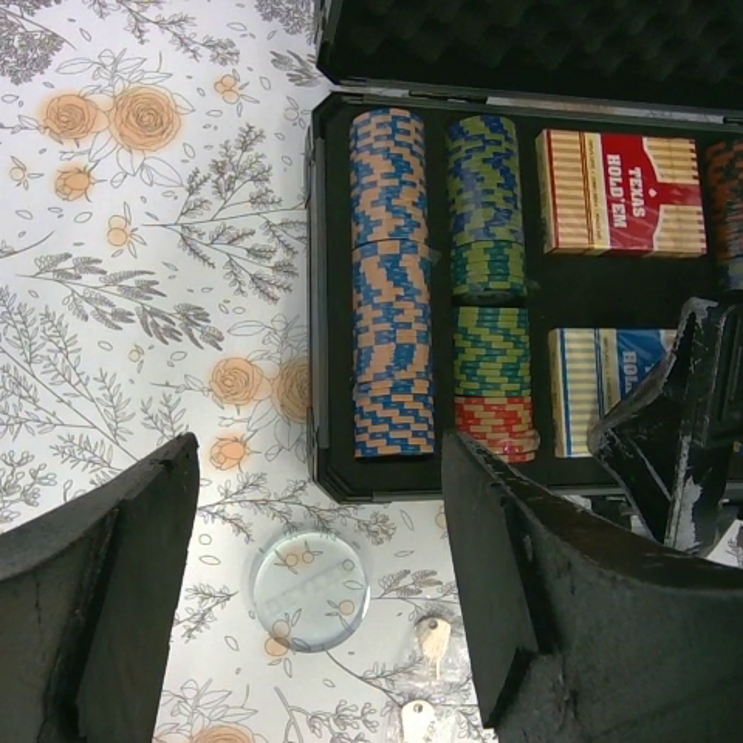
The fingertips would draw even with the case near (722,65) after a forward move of 25.7 cm.
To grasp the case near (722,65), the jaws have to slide right.
